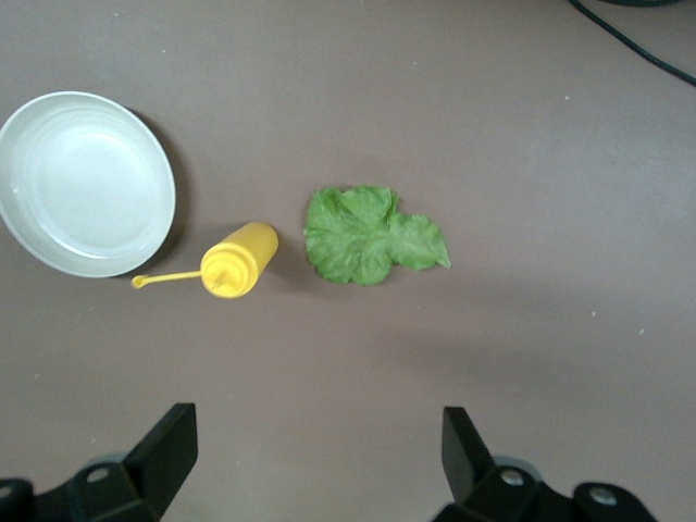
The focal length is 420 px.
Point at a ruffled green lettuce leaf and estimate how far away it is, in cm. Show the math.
Position in the image: (372, 236)
Edge pixels: (305, 238), (440, 232)
Size in the image = √((440 − 305)² + (238 − 232)²) = 135 px
Physical size ≈ 15.4 cm
Depth = focal length × physical size ÷ size in the image = 420 × 15.4 ÷ 135 = 47.9 cm
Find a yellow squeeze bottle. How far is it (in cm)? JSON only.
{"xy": [240, 258], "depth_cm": 34.6}
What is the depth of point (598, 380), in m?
0.521
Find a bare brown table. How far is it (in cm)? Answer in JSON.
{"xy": [522, 120], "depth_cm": 45.4}
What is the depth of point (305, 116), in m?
0.457
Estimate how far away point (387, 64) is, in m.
0.444
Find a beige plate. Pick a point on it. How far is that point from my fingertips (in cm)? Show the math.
Where the fingertips would meet: pixel (323, 416), depth ≈ 16.4 cm
Beige plate: pixel (86, 182), depth ≈ 47.1 cm
Ahead = object depth − fingertip depth = 47.1 − 16.4 = 30.7 cm
Right of the fingertips ≈ -28.7 cm
Down from the fingertips ≈ -15.1 cm
Straight-line distance = √(ahead² + right² + down²) = √(30.7² + (-28.7)² + (-15.1)²) = 44.7 cm
